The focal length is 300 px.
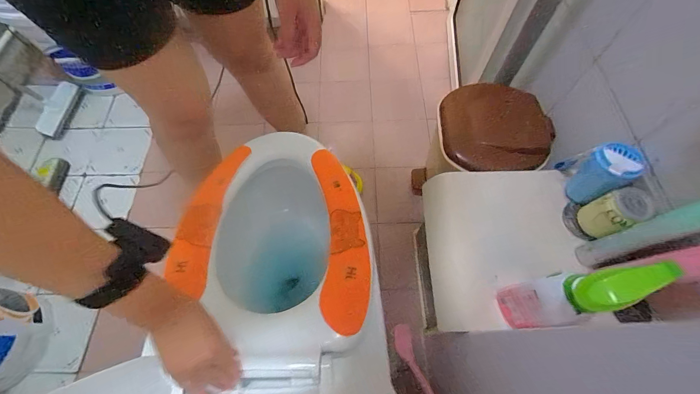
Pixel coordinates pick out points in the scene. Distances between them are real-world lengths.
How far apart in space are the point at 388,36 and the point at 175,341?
1354mm

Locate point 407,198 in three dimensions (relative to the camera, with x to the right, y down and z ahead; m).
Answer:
(0.180, 0.004, 0.924)

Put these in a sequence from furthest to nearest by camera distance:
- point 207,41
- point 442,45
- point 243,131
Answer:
point 442,45 > point 243,131 > point 207,41

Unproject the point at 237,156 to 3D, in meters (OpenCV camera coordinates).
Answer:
(-0.217, -0.078, 0.573)

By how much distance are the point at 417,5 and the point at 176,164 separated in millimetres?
1204

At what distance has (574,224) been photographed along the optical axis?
0.550 metres

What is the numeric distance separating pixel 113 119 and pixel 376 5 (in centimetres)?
118.1

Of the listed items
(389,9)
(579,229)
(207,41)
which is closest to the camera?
(579,229)

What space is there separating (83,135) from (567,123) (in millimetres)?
1534

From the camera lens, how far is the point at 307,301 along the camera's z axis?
0.472 metres

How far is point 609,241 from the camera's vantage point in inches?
18.88

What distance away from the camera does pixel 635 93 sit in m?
0.488

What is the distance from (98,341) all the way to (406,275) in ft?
2.807

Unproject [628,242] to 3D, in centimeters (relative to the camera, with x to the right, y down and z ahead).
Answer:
(42.5, 7.0, 45.3)

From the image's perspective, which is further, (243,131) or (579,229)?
(243,131)

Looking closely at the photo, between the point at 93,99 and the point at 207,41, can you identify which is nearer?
the point at 207,41

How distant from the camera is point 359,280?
467 mm

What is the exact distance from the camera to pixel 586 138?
67.9 centimetres

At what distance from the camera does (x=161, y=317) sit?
13.73 inches

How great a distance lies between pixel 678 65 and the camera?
0.367m

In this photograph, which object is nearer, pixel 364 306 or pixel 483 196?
pixel 364 306

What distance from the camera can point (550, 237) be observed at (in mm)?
559

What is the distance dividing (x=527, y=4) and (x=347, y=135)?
0.618 m
